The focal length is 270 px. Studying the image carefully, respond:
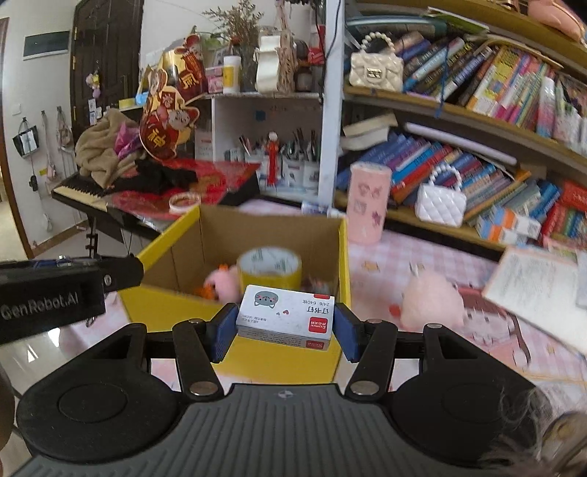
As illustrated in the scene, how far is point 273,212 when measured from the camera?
710mm

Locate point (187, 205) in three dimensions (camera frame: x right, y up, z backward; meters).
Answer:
(-0.230, 0.092, -0.618)

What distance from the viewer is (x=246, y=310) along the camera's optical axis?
0.428 feet

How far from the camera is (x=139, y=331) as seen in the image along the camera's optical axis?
8.0 cm

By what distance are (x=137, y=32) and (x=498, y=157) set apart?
1777mm

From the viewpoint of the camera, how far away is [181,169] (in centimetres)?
72.0

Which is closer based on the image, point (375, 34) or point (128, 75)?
point (375, 34)

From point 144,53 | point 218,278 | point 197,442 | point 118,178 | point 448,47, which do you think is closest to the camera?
point 197,442

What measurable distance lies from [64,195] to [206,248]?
860 mm

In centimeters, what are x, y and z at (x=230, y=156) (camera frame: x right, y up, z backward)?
(-18.7, 30.6, -90.3)

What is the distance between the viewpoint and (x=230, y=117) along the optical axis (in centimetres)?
86.5

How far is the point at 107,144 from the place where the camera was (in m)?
0.906

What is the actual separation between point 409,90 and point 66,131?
2.518 metres

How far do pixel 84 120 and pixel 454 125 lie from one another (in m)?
2.389

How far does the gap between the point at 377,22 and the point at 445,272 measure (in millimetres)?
575

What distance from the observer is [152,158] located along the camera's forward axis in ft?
2.961

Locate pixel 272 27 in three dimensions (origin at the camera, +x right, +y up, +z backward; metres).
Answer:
(-0.040, 0.713, -0.691)

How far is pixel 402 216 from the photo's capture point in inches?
24.65

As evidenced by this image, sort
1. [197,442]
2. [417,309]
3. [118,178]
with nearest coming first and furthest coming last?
[197,442]
[417,309]
[118,178]

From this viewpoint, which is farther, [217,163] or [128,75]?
[128,75]

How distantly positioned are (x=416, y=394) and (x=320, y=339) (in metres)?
0.072

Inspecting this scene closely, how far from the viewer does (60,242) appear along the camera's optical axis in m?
1.891
